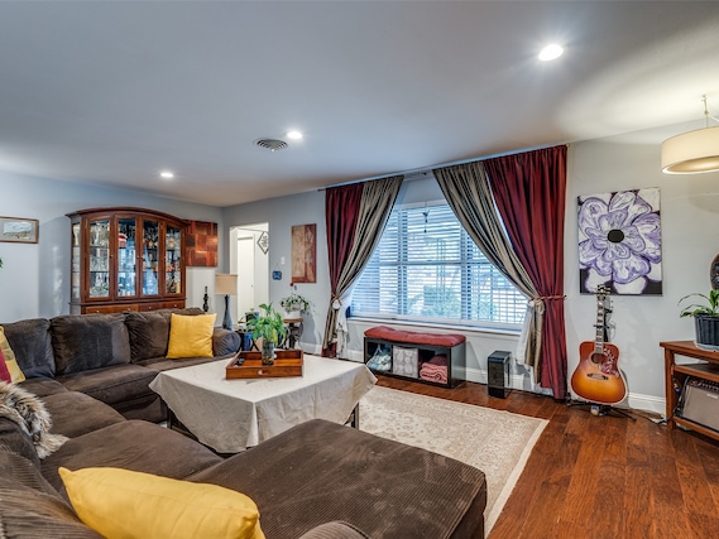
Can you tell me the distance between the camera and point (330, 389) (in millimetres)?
2278

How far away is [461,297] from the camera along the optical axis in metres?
4.22

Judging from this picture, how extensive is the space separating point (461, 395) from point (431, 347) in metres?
0.56

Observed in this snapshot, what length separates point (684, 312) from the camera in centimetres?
279

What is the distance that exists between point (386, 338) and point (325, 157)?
2.08m

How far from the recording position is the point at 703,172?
9.07 ft

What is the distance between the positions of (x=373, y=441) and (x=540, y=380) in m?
2.49

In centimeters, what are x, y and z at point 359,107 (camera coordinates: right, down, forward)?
(0, -115, 262)

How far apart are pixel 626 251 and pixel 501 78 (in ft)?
6.40

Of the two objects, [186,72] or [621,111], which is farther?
[621,111]

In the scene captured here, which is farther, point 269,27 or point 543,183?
point 543,183

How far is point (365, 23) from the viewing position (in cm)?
174

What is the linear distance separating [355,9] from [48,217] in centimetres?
481

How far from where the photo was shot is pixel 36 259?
4460 mm

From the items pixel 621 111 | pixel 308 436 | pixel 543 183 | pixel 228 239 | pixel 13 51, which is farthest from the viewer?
pixel 228 239

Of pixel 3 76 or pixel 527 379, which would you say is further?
pixel 527 379

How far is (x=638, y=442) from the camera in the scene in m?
2.51

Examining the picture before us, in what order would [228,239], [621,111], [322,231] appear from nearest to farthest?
1. [621,111]
2. [322,231]
3. [228,239]

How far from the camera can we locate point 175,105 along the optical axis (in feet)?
8.49

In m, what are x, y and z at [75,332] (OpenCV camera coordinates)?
(-2.25, 0.50, 2.94)

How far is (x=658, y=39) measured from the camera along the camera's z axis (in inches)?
73.0

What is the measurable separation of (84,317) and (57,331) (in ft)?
0.68

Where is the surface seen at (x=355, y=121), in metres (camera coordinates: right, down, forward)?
(-0.03, -1.15, 2.86)
